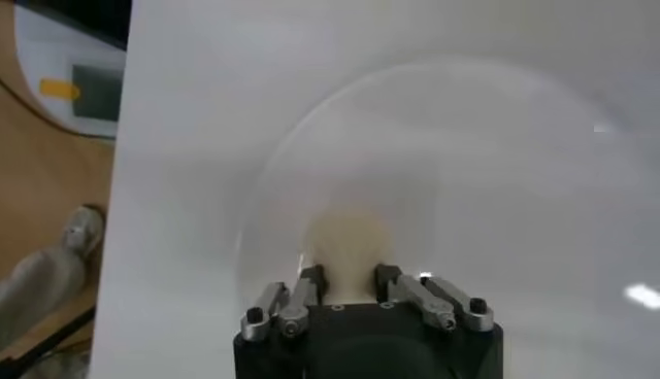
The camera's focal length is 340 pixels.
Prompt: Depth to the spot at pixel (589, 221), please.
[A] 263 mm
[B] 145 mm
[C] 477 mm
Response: [A]

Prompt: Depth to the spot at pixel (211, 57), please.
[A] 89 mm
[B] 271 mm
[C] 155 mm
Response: [B]

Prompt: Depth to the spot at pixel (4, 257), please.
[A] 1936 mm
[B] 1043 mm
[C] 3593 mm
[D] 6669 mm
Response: [B]

